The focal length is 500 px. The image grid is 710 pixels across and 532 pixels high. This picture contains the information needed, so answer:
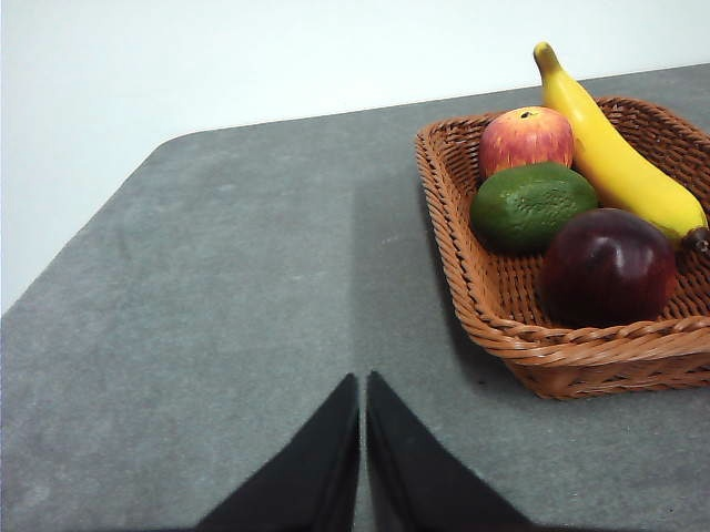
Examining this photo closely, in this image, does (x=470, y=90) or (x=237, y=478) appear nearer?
(x=237, y=478)

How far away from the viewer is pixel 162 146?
696 mm

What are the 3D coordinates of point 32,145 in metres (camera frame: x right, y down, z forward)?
(-0.461, -0.169, 0.706)

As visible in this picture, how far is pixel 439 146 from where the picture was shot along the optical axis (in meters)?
0.415

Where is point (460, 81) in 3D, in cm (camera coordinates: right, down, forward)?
(13.3, -25.3, 68.8)

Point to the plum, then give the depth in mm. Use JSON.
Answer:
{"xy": [609, 267], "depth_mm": 241}

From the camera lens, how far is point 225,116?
69.7 cm

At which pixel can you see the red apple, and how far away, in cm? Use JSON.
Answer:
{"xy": [525, 139], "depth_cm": 35.8}

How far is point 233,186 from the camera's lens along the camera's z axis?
0.529 meters

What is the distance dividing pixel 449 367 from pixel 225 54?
55.3cm

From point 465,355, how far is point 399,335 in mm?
42

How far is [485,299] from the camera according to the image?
0.761ft

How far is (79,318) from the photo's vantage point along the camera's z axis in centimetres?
36.0

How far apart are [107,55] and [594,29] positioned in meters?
0.633

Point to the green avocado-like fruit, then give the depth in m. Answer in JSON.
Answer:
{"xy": [533, 204], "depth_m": 0.313}

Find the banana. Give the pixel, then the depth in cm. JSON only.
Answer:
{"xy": [616, 162], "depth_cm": 34.9}

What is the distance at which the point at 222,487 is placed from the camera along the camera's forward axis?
0.769 ft

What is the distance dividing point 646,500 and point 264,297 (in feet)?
0.815

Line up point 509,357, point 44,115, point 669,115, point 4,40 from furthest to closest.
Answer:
point 44,115 > point 4,40 > point 669,115 > point 509,357

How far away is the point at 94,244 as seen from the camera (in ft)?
1.489
